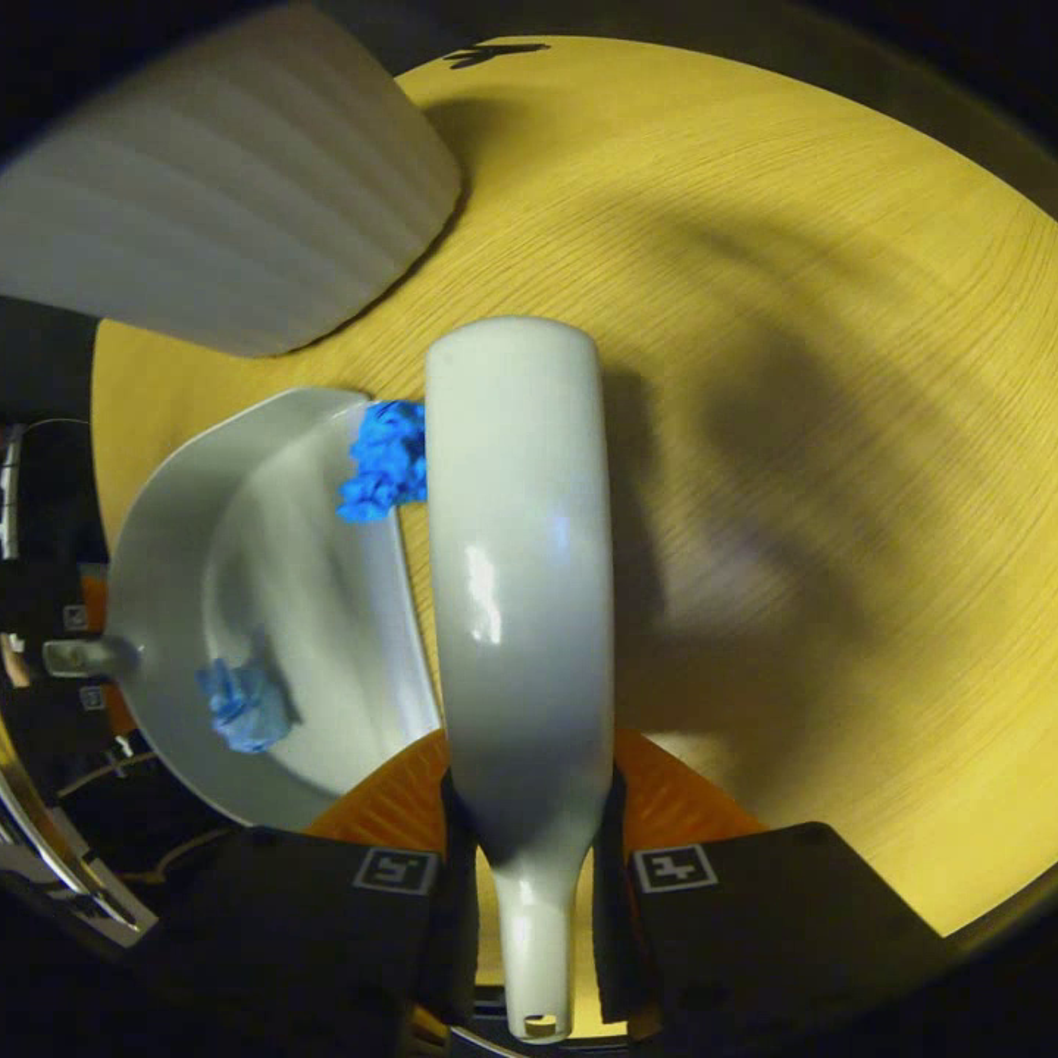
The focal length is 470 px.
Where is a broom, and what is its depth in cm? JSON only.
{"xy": [519, 588], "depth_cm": 8.8}
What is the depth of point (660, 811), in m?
0.085
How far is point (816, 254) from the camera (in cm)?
13.0
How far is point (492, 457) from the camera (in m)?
0.088
